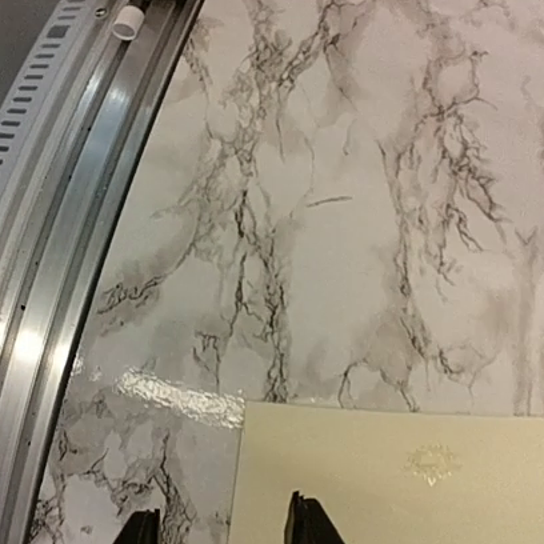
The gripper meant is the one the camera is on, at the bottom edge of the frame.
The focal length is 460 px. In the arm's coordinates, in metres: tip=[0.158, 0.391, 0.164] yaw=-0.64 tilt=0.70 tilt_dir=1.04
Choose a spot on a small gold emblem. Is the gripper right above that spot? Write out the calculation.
Small gold emblem: pixel (432, 460)
Going straight down, the gripper lands at: (236, 459)
Offset right in the image: about 0.110 m
Offset up in the image: about -0.008 m
Image right, in the arm's axes = (cos(yaw), sin(yaw)) = (cos(-0.64), sin(-0.64)) = (0.802, -0.597)
Image up, in the arm's axes = (-sin(yaw), cos(yaw)) = (0.597, 0.802)
Move = offset right * image right + offset up * image up = 0.110 * (0.802, -0.597) + (-0.008) * (0.597, 0.802) = (0.083, -0.072) m
Target = tip + move = (0.158, 0.391) + (0.083, -0.072) = (0.241, 0.319) m
Length of the move = sqrt(0.083^2 + (-0.072)^2) = 0.110 m
Lined up (within 0.02 m)? 0.110 >= 0.02, so no
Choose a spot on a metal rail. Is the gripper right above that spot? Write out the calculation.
Metal rail: pixel (54, 328)
Going straight down, the gripper lands at: (236, 459)
Offset right in the image: about -0.108 m
Offset up in the image: about 0.076 m
Image right, in the arm's axes = (cos(yaw), sin(yaw)) = (cos(-0.64), sin(-0.64)) = (0.802, -0.597)
Image up, in the arm's axes = (-sin(yaw), cos(yaw)) = (0.597, 0.802)
Move = offset right * image right + offset up * image up = -0.108 * (0.802, -0.597) + 0.076 * (0.597, 0.802) = (-0.041, 0.125) m
Target = tip + move = (0.158, 0.391) + (-0.041, 0.125) = (0.117, 0.516) m
Length of the move = sqrt((-0.041)^2 + 0.125^2) = 0.132 m
Lined up (within 0.02 m)? 0.132 >= 0.02, so no
